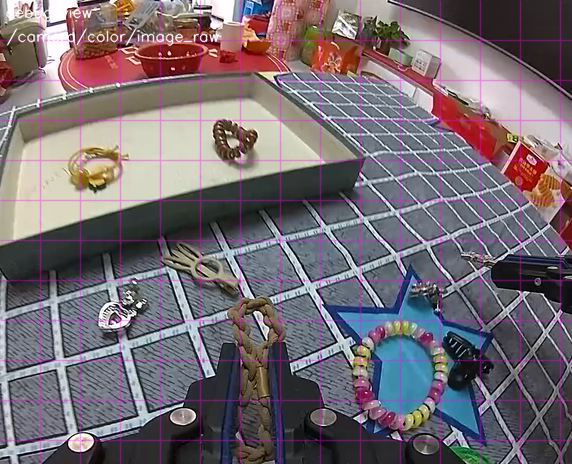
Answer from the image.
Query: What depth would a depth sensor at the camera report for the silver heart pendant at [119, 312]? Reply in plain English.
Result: I'd say 6.6 inches.
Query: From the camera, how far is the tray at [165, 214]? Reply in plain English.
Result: 8.0 inches or so.
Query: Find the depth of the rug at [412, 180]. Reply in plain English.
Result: 13.4 inches from the camera.
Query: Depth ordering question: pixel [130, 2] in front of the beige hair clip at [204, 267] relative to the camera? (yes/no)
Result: No
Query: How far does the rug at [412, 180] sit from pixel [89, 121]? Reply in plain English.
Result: Best guess: 14.2 inches.
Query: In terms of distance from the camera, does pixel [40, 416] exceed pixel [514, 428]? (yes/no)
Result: No
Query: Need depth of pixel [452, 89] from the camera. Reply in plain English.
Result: I'd estimate 70.5 inches.
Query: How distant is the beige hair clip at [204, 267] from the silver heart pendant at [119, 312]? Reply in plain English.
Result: Best guess: 2.4 inches.
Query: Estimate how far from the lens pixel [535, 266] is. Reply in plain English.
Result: Somewhere near 6.7 inches.
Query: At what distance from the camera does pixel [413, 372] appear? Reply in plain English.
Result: Roughly 7.1 inches from the viewpoint.
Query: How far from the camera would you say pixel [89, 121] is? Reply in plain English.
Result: Around 12.1 inches.
